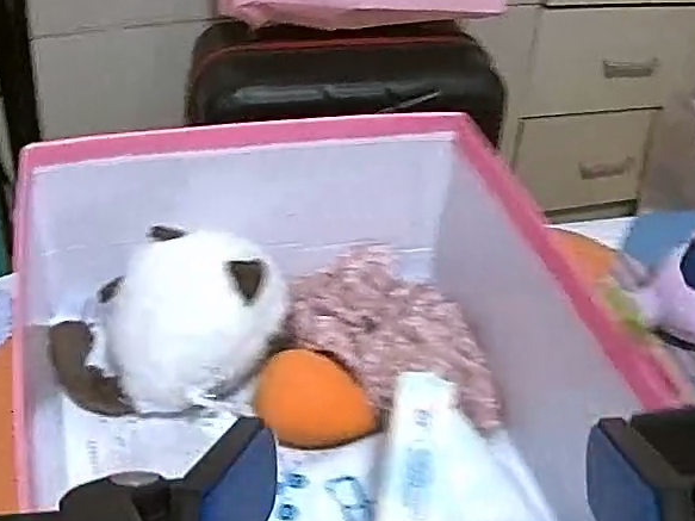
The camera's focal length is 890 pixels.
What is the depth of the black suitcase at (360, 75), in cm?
103.5
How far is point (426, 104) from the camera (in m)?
1.005
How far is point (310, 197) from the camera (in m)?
0.423
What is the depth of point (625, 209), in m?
1.572
